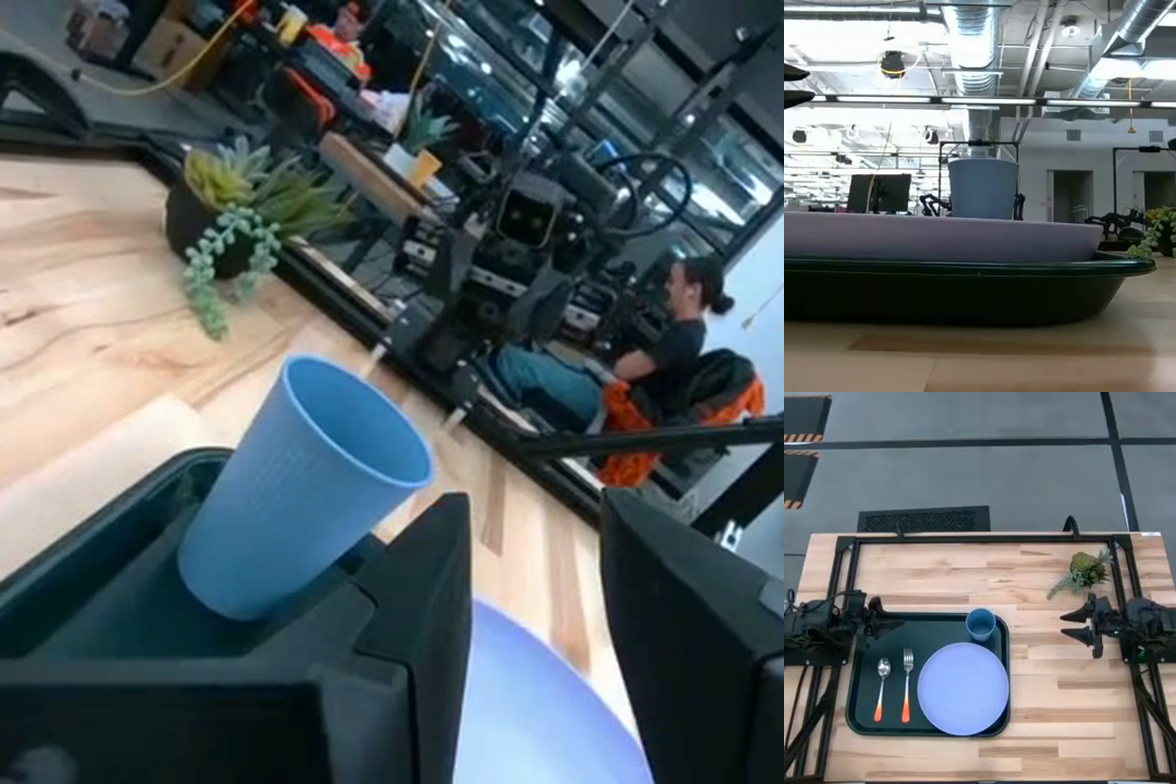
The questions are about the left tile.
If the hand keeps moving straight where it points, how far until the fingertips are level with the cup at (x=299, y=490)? 0.157 m
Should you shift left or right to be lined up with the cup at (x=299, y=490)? left
